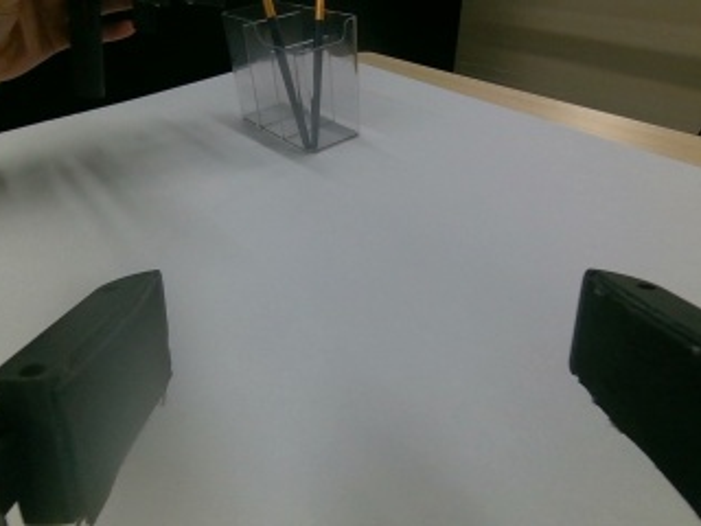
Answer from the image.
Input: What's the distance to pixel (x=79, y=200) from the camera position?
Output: Approximately 373 mm.
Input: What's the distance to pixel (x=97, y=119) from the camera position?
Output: Approximately 520 mm.
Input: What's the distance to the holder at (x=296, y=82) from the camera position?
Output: Approximately 375 mm.
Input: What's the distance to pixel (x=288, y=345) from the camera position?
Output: Approximately 239 mm.
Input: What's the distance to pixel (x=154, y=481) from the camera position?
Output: Approximately 185 mm.
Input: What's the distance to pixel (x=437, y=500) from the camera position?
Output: Approximately 175 mm.
